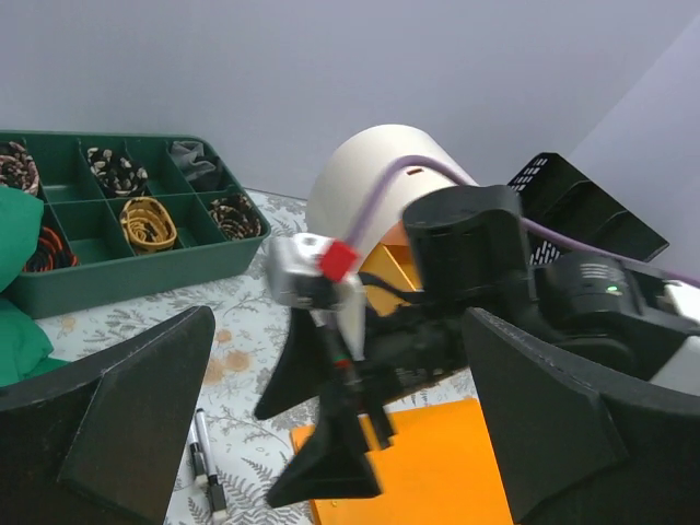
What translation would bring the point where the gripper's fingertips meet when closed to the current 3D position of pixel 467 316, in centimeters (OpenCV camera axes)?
(4.6, 0.0, 0.1)

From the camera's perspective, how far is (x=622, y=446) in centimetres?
6.7

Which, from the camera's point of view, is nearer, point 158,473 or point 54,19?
point 158,473

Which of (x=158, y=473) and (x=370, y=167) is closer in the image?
(x=158, y=473)

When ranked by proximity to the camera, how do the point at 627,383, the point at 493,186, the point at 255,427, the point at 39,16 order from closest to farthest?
1. the point at 627,383
2. the point at 493,186
3. the point at 255,427
4. the point at 39,16

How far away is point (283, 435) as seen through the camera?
481 mm

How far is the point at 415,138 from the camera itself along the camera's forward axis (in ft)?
1.945

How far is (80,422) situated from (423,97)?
0.787 meters

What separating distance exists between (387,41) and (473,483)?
651 millimetres

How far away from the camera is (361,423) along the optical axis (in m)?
0.256

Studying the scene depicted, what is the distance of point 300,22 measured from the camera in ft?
2.038

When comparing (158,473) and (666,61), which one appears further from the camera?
(666,61)

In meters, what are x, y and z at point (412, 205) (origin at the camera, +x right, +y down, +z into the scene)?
(0.044, -0.038, 0.263)

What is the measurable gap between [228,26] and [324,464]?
590 millimetres

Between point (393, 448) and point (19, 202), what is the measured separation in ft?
1.583

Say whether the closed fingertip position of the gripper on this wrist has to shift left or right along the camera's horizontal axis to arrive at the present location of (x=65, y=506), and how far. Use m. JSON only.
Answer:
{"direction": "left", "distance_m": 0.047}

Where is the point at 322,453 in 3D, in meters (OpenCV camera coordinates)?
(-0.012, 0.113, 0.259)

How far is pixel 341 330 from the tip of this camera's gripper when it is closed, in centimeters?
11.9

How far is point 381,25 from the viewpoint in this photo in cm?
65.3

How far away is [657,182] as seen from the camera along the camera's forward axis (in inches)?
31.27

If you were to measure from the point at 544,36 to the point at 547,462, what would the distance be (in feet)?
2.740

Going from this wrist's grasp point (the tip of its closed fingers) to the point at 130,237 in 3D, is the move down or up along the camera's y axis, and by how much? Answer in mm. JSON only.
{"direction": "up", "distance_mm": 52}

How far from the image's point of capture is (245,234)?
0.608m

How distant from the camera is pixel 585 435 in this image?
76mm

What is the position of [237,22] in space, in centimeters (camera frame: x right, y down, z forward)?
(-14.6, -34.4, 60.0)

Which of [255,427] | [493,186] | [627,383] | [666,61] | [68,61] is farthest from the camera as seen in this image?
[666,61]

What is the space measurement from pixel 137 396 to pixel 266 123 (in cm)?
68.7
